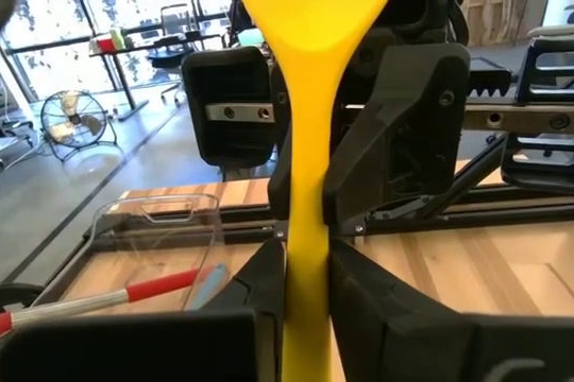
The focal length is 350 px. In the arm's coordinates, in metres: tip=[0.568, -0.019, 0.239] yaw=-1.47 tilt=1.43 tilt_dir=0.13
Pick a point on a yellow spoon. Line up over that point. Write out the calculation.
Yellow spoon: pixel (313, 30)
Where the gripper would land: (310, 254)
Gap right in the image: about 0.009 m
Gap up in the image: about 0.016 m
Image right, in the arm's axes = (cos(yaw), sin(yaw)) = (cos(-1.47), sin(-1.47)) = (0.101, -0.995)
Image up, in the arm's axes = (-sin(yaw), cos(yaw)) = (0.995, 0.101)
Move = gap right * image right + gap up * image up = 0.009 * (0.101, -0.995) + 0.016 * (0.995, 0.101) = (0.017, -0.007) m
New position = tip + move = (0.568, -0.019) + (0.017, -0.007) = (0.585, -0.026) m
Length of the move = sqrt(0.017^2 + (-0.007)^2) = 0.018 m
Lined up before moving (within 0.02 m)? 0.018 < 0.02, so yes
